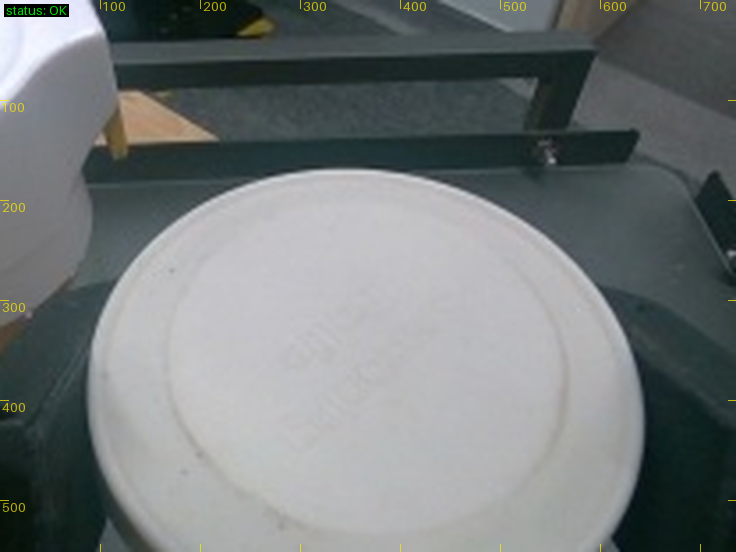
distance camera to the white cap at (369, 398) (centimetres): 7.9
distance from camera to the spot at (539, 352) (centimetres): 8.5
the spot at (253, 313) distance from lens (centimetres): 8.4
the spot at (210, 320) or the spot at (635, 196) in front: spot at (210, 320)
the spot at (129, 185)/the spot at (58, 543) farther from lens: spot at (129, 185)
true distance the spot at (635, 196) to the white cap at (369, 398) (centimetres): 28.1
